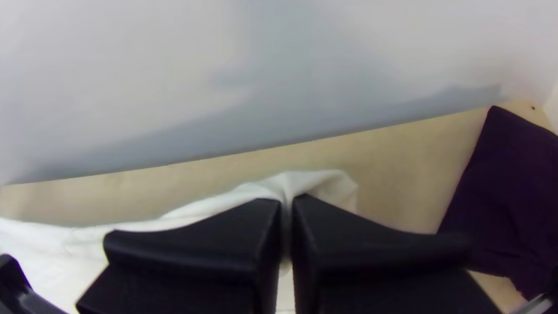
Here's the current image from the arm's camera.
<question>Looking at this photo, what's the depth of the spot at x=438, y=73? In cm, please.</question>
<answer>27.9 cm</answer>
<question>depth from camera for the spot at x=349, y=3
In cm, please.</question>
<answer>19.8 cm</answer>
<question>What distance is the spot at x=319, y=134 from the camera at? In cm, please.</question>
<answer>35.2 cm</answer>
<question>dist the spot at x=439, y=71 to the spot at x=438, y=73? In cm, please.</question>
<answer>0.4 cm</answer>
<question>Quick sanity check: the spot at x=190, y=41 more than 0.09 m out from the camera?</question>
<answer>yes</answer>
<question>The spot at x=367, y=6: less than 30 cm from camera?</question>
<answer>yes</answer>
